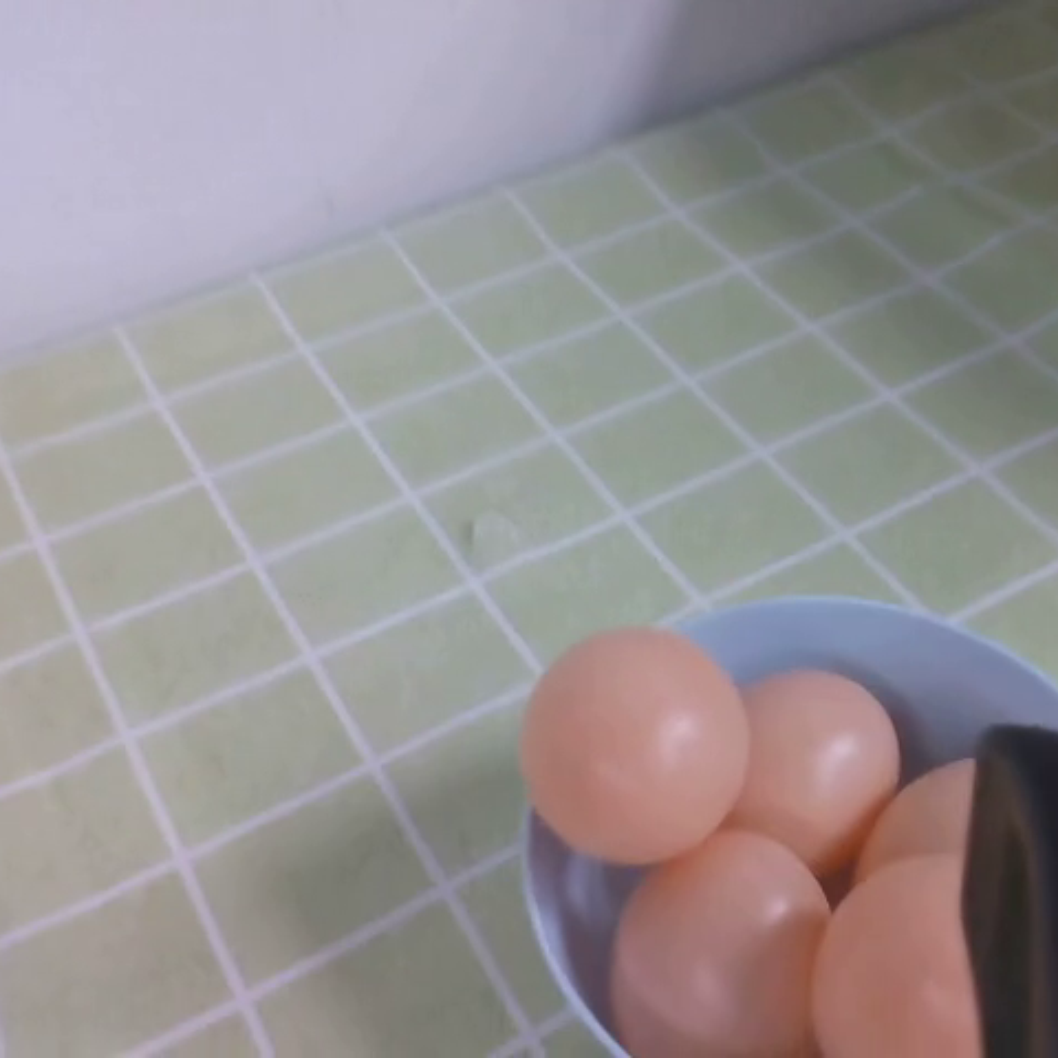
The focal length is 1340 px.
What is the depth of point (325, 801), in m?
0.35
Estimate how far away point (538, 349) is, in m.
0.48
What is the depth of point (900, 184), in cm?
54.2
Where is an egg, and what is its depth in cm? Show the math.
Location: (635, 737)
Edge pixels: (634, 629), (634, 862)
Size in pixels = 862 - 629 = 233 px
Real size ≈ 4.8 cm
Distance = focal length × real size / size in pixels = 1340 × 4.8 / 233 = 27.6 cm
